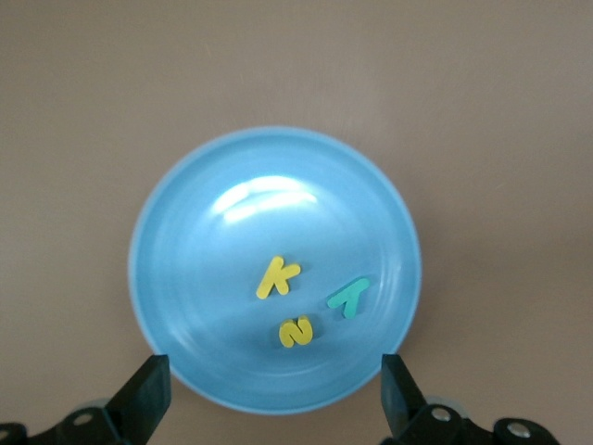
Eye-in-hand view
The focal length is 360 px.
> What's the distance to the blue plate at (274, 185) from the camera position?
The range from the camera to the blue plate at (274, 185) is 25.9 centimetres.
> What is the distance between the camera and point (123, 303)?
The camera's distance to point (123, 303) comes out to 26.7 centimetres.
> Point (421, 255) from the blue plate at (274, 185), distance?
Between point (421, 255) and the blue plate at (274, 185), the distance is 12.2 centimetres.
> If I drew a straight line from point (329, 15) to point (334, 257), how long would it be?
Between point (329, 15) and point (334, 257), the distance is 17.8 centimetres.
